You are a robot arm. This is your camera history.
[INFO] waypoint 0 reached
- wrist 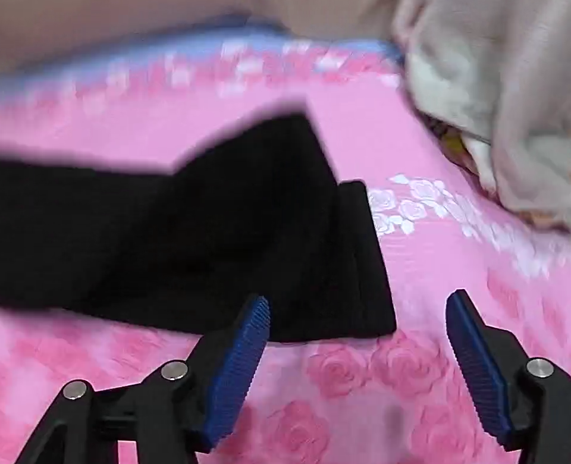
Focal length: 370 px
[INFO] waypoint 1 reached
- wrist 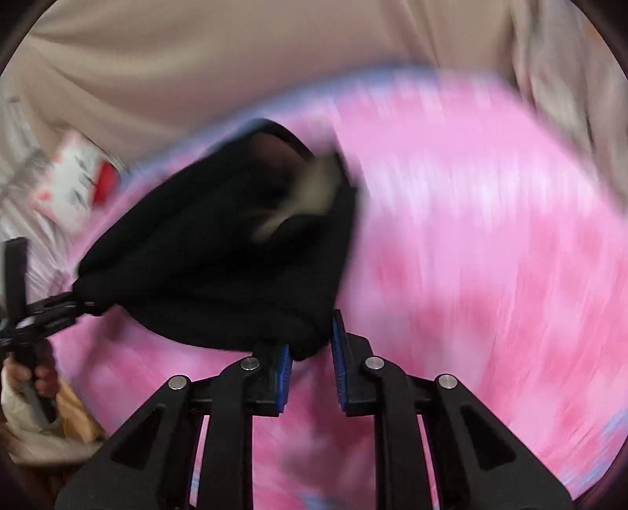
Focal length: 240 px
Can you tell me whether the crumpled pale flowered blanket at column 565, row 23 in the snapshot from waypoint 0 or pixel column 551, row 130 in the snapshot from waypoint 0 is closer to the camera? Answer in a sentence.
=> Of the two, the crumpled pale flowered blanket at column 565, row 23 in the snapshot from waypoint 0 and pixel column 551, row 130 in the snapshot from waypoint 0, the one nearest the camera is the crumpled pale flowered blanket at column 565, row 23 in the snapshot from waypoint 0.
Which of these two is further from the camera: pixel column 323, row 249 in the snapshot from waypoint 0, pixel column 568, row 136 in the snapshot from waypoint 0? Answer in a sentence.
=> Comparing pixel column 323, row 249 in the snapshot from waypoint 0 with pixel column 568, row 136 in the snapshot from waypoint 0, the object at greater depth is pixel column 568, row 136 in the snapshot from waypoint 0.
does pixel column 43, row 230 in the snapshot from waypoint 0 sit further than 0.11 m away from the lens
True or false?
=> True.
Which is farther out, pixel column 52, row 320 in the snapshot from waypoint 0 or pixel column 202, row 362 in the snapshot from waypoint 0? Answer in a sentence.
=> Between pixel column 52, row 320 in the snapshot from waypoint 0 and pixel column 202, row 362 in the snapshot from waypoint 0, the object deeper in the scene is pixel column 52, row 320 in the snapshot from waypoint 0.
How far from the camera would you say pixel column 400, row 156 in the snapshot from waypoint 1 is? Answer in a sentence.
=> Seen from the camera, pixel column 400, row 156 in the snapshot from waypoint 1 lies at a depth of 0.233 m.
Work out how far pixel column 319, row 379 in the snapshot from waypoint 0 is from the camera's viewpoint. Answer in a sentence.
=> The distance between the lens and pixel column 319, row 379 in the snapshot from waypoint 0 is 0.168 m.
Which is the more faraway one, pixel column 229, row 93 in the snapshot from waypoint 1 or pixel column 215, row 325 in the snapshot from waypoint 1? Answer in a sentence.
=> Of the pair pixel column 229, row 93 in the snapshot from waypoint 1 and pixel column 215, row 325 in the snapshot from waypoint 1, the one farther out is pixel column 229, row 93 in the snapshot from waypoint 1.
